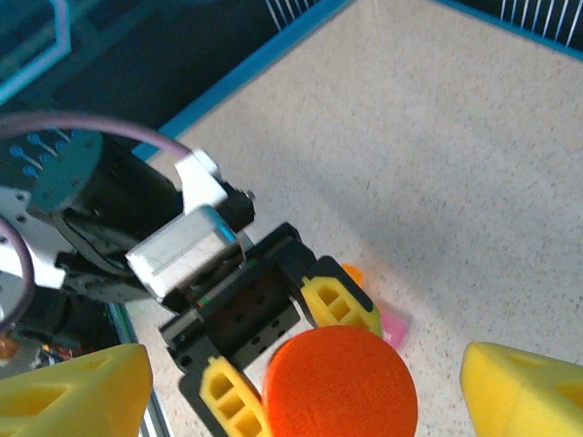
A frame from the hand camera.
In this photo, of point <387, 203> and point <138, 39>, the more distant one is point <138, 39>.
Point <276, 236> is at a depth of 22.6 centimetres.
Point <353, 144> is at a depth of 56.1 centimetres.
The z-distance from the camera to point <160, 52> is 67.8 centimetres.
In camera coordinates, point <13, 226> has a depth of 26.5 centimetres.
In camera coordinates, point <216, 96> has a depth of 74.4 centimetres.
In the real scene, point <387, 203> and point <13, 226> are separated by 39.4 centimetres, point to point.
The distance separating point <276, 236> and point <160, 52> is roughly 59.0 centimetres.
